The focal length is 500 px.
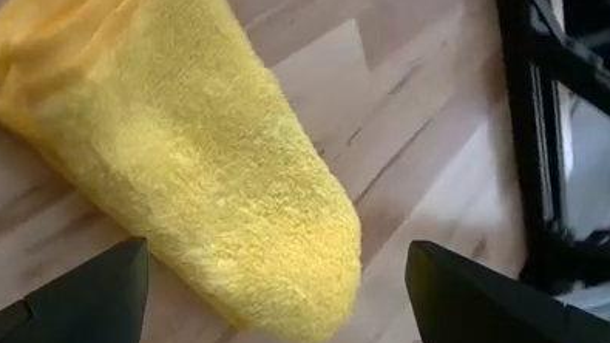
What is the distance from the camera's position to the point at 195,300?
7.87 inches

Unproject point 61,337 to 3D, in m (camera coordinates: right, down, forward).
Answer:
(-0.031, 0.021, 0.059)

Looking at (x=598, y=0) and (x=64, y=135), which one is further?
(x=598, y=0)

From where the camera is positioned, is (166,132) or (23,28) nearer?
(23,28)

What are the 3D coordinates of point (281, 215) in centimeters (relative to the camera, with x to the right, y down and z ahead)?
(-1.0, 1.7, 19.9)

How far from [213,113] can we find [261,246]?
5.4cm

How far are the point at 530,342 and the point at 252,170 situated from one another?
0.426 feet

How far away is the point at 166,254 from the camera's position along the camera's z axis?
0.17 meters

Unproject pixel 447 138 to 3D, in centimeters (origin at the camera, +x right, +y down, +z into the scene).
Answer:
(10.0, -2.4, 37.3)

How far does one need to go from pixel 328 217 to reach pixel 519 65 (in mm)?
317

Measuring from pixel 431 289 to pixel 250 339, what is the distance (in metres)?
0.15

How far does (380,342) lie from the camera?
12.48 inches

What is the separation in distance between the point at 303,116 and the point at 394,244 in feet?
0.40

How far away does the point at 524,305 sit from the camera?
7.8cm

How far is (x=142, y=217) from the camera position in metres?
0.16

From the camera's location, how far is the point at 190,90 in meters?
0.17

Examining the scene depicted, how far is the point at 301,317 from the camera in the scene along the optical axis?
0.20 m

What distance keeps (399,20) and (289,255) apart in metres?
0.18

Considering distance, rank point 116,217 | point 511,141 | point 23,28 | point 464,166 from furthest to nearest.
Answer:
1. point 511,141
2. point 464,166
3. point 116,217
4. point 23,28

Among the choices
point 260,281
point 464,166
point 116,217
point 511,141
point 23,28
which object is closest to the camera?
point 23,28

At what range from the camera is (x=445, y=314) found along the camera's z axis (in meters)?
0.09

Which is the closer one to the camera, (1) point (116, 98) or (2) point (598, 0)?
(1) point (116, 98)

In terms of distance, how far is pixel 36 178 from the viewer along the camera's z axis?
14.7cm
